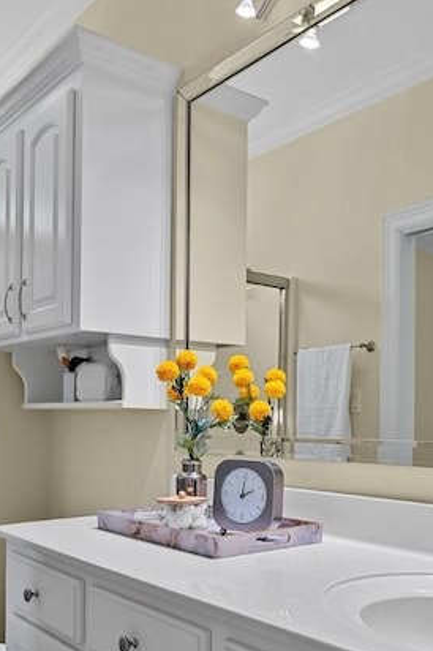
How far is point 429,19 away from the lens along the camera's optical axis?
145 centimetres

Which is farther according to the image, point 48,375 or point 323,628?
point 48,375

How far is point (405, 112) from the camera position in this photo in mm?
1474

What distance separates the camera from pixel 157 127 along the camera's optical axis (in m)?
2.08

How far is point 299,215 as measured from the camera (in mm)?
1681

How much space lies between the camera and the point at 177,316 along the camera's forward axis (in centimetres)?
200

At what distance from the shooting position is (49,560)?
4.72 ft

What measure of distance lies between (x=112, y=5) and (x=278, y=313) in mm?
1339

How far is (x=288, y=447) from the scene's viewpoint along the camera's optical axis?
1.66m

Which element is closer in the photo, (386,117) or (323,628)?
(323,628)

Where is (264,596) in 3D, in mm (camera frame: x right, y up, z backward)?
(70, -396, -1011)

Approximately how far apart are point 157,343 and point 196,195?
41cm

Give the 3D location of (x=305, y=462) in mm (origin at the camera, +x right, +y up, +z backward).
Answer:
(202, -316, -1615)

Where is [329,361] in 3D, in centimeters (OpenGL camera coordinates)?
(24, -8, -157)

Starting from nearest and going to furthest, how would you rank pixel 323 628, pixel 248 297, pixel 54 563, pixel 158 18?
pixel 323 628
pixel 54 563
pixel 248 297
pixel 158 18

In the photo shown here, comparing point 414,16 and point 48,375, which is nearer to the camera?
point 414,16

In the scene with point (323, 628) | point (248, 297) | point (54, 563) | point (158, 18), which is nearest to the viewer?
point (323, 628)

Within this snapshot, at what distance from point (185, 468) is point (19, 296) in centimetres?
86

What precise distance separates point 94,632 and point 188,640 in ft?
1.03

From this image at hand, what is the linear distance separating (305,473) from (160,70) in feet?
3.80

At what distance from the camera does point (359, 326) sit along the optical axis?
152cm

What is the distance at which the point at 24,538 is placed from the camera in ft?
4.98

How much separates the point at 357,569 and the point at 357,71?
100 centimetres
